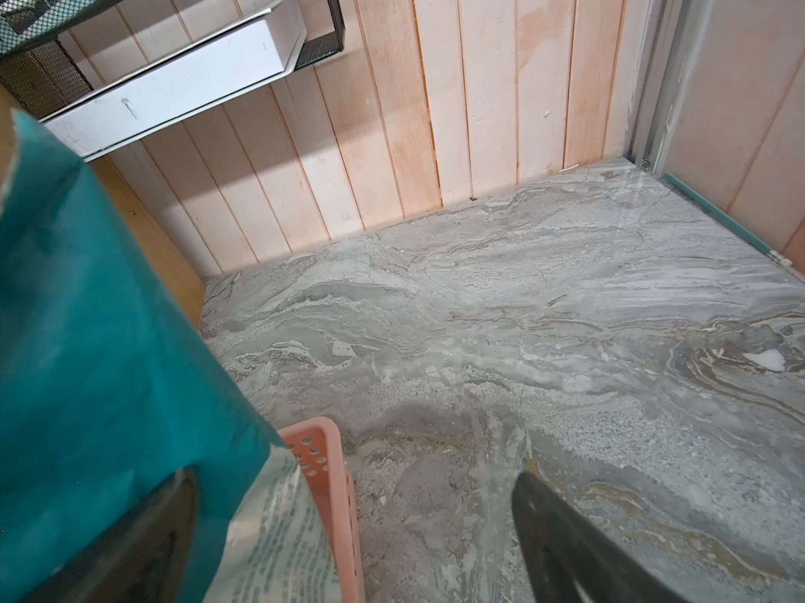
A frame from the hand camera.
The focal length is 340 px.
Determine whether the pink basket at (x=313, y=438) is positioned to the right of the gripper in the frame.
No.

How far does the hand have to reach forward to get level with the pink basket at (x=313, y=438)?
The pink basket at (x=313, y=438) is 0.131 m ahead.

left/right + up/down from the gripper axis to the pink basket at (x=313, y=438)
It's 0.033 m left and 0.126 m down in the gripper's frame.

